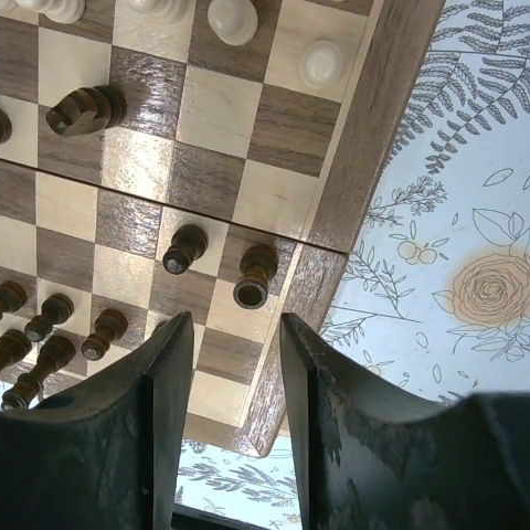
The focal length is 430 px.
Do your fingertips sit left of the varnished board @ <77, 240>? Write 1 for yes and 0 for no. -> 0
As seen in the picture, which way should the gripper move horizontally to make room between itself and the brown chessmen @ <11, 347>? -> right
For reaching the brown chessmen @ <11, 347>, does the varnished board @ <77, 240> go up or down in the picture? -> down
